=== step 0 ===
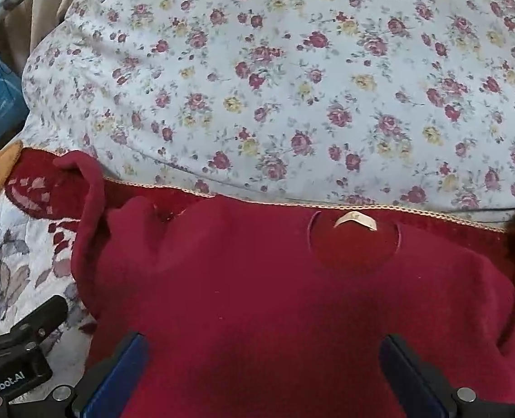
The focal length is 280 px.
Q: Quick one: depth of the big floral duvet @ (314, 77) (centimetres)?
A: 33 cm.
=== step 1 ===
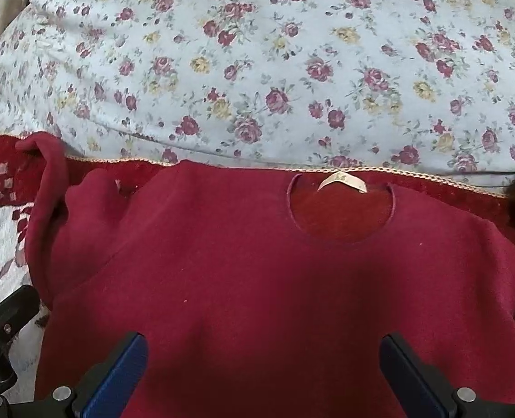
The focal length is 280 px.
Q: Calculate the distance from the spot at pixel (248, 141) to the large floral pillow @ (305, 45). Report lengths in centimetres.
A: 13 cm.
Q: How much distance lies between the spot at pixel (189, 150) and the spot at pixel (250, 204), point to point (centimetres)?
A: 15 cm.
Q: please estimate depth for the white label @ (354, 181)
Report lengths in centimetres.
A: 26 cm.
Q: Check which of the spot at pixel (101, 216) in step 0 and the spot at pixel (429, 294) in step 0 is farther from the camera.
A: The spot at pixel (101, 216) in step 0.
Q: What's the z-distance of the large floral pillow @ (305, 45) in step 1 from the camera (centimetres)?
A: 28 cm.
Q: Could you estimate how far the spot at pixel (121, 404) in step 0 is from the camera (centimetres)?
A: 7 cm.
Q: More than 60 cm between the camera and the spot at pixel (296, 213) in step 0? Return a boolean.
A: False
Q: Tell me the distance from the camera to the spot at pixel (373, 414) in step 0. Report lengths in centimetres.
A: 13 cm.
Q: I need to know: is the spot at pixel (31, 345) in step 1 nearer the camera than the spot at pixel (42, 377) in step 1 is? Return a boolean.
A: False
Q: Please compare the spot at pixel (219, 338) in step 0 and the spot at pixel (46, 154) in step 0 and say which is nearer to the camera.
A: The spot at pixel (219, 338) in step 0.
